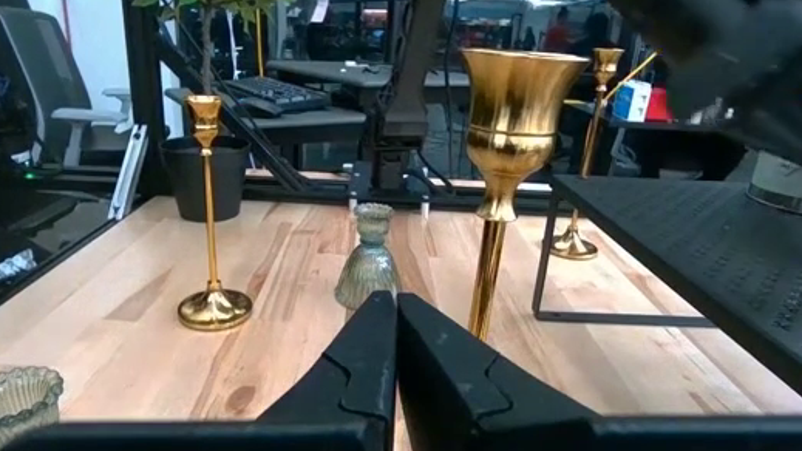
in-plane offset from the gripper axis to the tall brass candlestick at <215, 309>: left: 13.7 cm, down: 17.3 cm
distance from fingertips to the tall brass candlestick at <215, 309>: 37.1 cm
